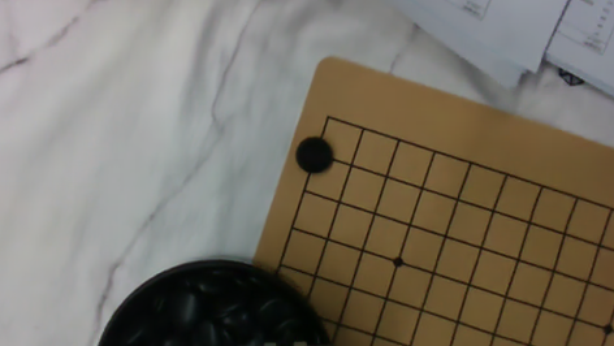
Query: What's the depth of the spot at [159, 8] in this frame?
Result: 0.349 m
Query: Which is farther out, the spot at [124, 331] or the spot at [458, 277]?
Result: the spot at [458, 277]
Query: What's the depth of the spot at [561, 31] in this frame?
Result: 0.353 m
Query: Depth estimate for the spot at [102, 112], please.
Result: 0.347 m
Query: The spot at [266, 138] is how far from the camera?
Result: 0.352 m
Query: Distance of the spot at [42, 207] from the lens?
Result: 0.345 m
